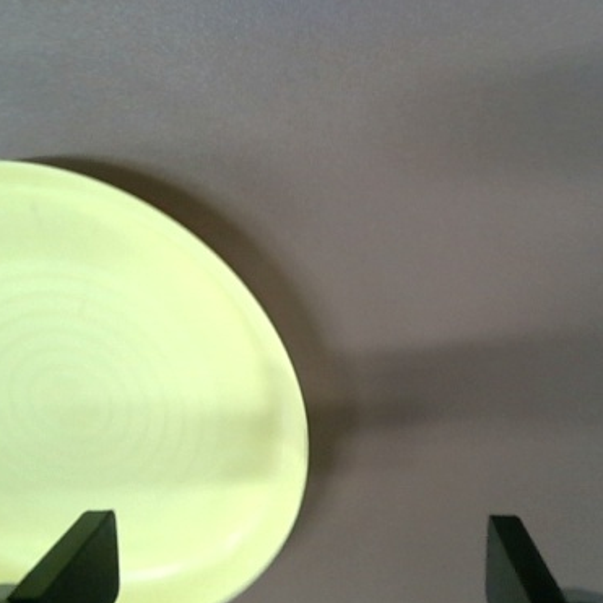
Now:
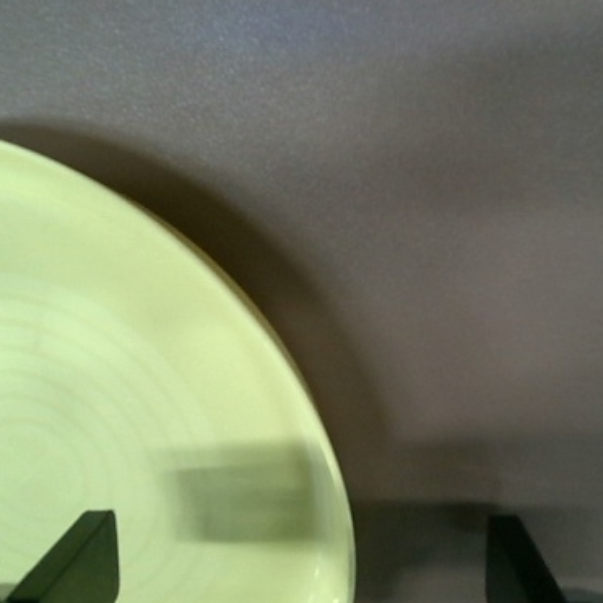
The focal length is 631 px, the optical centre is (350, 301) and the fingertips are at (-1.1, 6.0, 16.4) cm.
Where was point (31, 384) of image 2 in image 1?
[73, 339]
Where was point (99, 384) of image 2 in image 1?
[126, 339]
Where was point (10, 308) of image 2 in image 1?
[60, 285]
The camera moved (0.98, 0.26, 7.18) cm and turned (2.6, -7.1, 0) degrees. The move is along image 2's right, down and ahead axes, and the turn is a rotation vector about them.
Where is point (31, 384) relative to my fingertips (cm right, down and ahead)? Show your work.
Same point in image 1: (73, 339)
Lens distortion: small
With the camera's turn undone = (73, 339) rotated by (-2.6, 7.1, 0) degrees = (161, 366)
Parallax in x = 161 - 31 = 130 px
Pixels from centre = 161 - 350 = -189 px
Depth = (focal length * move right - pixels from centre * move ahead) / parallax = (631 * 0.98 - (-189) * 7.18) / 130 = (618.38 - (-1357.02)) / 130 = 1975.4 / 130 = 15.2 cm
Right of the camera = (x - centre x) * depth / focal length = (31 - 350) * 15.2 / 631 = -7.7 cm
Down from the camera = (y - centre y) * depth / focal length = (384 - 301) * 15.2 / 631 = 2.0 cm
Offset = (right, down, depth) - fingertips = (-7.7, 2.0, 15.2) - (-1.1, 6.0, 16.4) = (-6.6, -4.0, -1.2) cm
Between the fingers? no
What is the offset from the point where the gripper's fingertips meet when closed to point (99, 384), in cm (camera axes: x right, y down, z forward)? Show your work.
Same point in image 1: (126, 339)
Lens distortion: small
With the camera's turn undone = (126, 339) rotated by (-2.6, 7.1, 0) degrees = (210, 366)
Parallax in x = 210 - 99 = 111 px
Pixels from centre = 210 - 350 = -140 px
Depth = (focal length * move right - pixels from centre * move ahead) / parallax = (631 * 0.98 - (-140) * 7.18) / 111 = (618.38 - (-1005.2)) / 111 = 1623.58 / 111 = 14.6 cm
Right of the camera = (x - centre x) * depth / focal length = (99 - 350) * 14.6 / 631 = -5.8 cm
Down from the camera = (y - centre y) * depth / focal length = (384 - 301) * 14.6 / 631 = 1.9 cm
Offset = (right, down, depth) - fingertips = (-5.8, 1.9, 14.6) - (-1.1, 6.0, 16.4) = (-4.7, -4.1, -1.8) cm
Between the fingers? no
